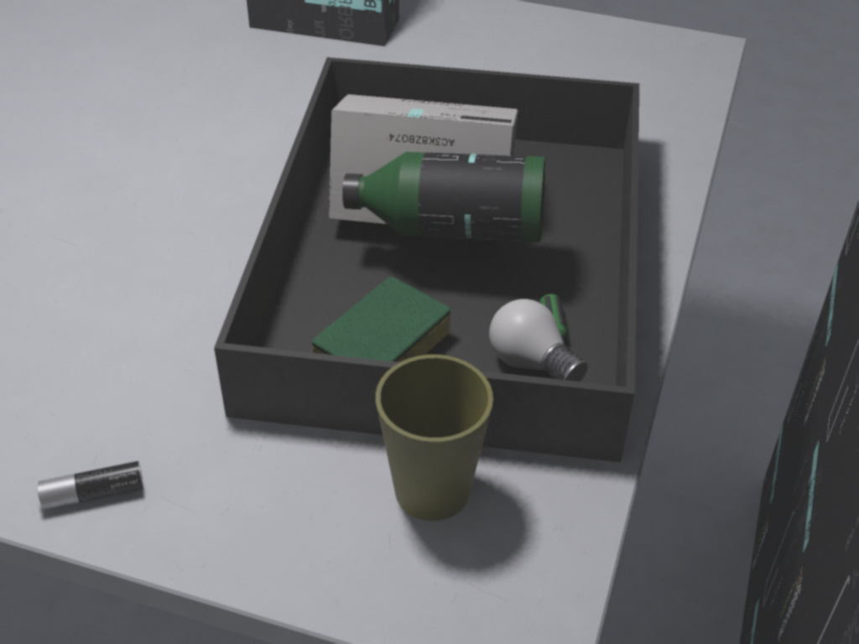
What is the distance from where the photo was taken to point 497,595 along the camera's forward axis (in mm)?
767

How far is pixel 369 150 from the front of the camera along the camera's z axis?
38.62 inches

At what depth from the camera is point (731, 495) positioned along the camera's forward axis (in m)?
1.753

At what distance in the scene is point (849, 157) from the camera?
238.6 cm

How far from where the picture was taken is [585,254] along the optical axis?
101.5 cm

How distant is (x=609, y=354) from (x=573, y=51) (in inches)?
18.48

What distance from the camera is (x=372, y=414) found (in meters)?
0.852

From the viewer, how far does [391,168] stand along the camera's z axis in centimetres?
93.3

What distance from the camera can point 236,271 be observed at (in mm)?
999

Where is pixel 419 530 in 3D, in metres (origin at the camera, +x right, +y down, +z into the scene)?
(-0.007, 0.146, 0.804)

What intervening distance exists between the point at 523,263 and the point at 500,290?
41mm

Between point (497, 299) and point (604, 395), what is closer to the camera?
point (604, 395)

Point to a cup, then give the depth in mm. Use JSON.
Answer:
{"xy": [433, 412], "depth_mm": 815}

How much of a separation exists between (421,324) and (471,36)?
1.651 ft

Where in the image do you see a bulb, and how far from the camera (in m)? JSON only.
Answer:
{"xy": [533, 341], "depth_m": 0.876}

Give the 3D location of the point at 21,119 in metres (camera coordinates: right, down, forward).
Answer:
(-0.412, -0.204, 1.161)

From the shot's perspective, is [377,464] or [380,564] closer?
[380,564]

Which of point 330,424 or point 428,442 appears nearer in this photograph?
point 428,442

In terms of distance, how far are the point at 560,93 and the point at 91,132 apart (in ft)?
1.525
